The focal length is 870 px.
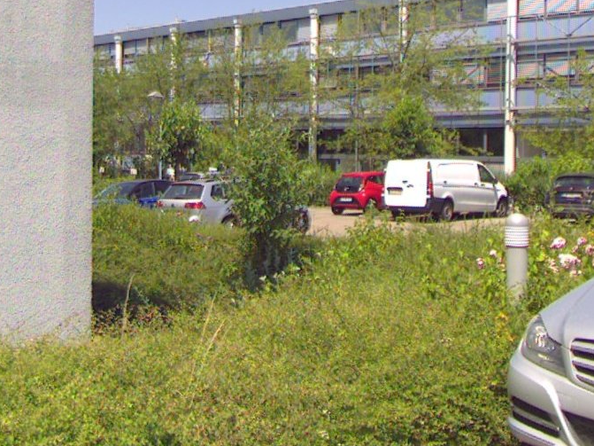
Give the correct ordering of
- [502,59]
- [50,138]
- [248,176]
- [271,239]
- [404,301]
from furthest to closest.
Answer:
[502,59], [271,239], [248,176], [50,138], [404,301]

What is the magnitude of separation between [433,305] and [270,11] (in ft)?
157

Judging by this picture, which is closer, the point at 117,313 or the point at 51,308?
the point at 51,308

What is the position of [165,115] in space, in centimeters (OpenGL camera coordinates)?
(-339, 260, -2183)

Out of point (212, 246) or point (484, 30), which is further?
point (484, 30)

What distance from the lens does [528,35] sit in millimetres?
42954

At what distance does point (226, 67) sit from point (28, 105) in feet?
133

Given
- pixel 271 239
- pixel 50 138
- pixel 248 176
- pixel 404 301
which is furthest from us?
pixel 271 239

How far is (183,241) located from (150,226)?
88cm

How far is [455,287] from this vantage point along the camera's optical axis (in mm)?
6666

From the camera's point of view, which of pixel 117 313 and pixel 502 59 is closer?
pixel 117 313

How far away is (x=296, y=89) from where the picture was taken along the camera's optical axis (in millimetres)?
45987

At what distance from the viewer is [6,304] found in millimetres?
7610

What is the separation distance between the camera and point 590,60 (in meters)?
33.4

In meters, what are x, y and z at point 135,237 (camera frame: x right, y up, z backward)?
(-3.31, -0.29, -17.45)

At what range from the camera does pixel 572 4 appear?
41655mm

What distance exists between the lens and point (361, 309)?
238 inches

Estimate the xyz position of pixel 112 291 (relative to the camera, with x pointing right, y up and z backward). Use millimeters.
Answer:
(-3464, -1236, -16065)

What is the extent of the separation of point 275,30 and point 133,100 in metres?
8.87

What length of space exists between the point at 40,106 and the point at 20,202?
0.86 m

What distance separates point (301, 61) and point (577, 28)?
47.9ft

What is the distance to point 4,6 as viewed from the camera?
738 centimetres

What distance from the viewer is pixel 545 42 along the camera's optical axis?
42498mm
